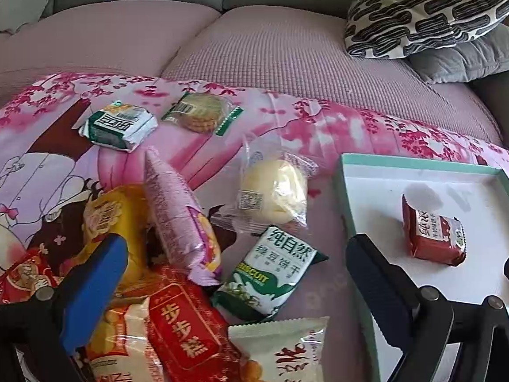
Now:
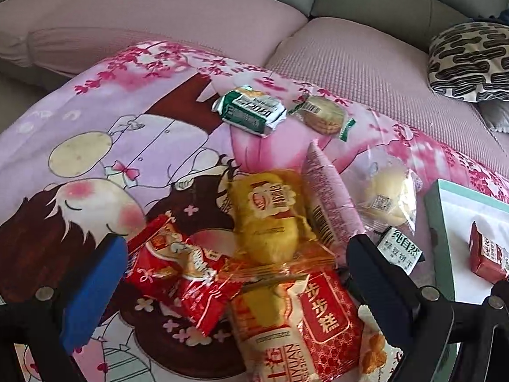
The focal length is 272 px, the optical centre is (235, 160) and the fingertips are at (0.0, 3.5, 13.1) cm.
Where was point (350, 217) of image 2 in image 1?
[184, 228]
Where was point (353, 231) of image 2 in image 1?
[185, 246]
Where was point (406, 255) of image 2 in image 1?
[290, 259]
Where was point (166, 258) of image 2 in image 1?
[24, 289]
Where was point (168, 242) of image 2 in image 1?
[20, 274]
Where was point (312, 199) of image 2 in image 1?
[150, 213]
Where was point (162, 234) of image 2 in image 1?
[17, 266]
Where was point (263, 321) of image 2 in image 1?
[95, 348]
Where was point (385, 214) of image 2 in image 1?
[260, 212]
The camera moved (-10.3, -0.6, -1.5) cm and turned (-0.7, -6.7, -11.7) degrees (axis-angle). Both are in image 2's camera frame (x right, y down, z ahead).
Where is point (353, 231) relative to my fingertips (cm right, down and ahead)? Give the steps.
Match in image 1: (185, 246)
Lens distortion: too large to triangulate
Depth by eye ~ 17.1 cm
Right of the camera ~ 8.2 cm
Down from the camera ~ 4.9 cm
Offset = (right, down, depth) - fingertips = (8.2, 4.9, 17.1) - (0.0, 3.5, 13.1) = (8.2, 1.4, 4.0) cm
Between the fingers? no
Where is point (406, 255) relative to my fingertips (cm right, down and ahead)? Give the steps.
Match in image 1: (290, 259)
Lens distortion: too large to triangulate
Depth by eye ~ 18.9 cm
Right of the camera ~ 14.7 cm
Down from the camera ~ 8.1 cm
Offset = (right, down, depth) - fingertips = (14.7, 8.1, 18.9) - (0.0, 3.5, 13.1) = (14.7, 4.6, 5.8) cm
Between the fingers? no
